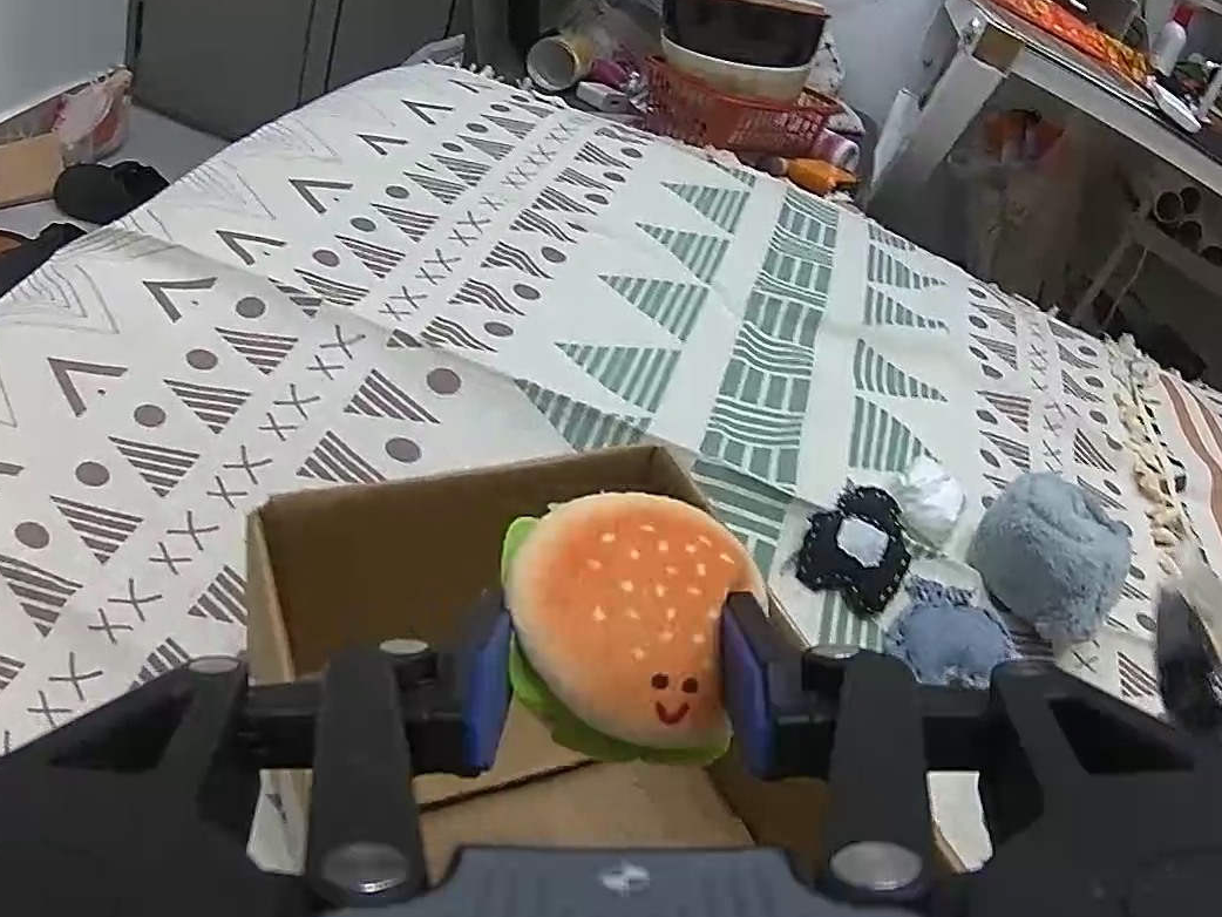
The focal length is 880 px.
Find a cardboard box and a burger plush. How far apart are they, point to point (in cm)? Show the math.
Cardboard box: at (347, 565), depth ≈ 29.2 cm
Burger plush: at (620, 586), depth ≈ 13.9 cm
Offset across the image ≈ 9.9 cm
Depth offset = 29.2 − 13.9 = 15.3 cm
Straight-line distance = √(offset across the image² + depth offset²) = √(9.9² + 15.3²) = 18.2 cm
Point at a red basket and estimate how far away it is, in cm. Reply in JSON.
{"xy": [686, 110], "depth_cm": 78.4}
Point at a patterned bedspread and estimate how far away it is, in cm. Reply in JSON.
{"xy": [432, 269], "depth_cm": 54.4}
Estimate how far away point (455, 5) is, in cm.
124.7
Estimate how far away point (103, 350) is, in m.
0.407
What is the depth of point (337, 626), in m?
0.306
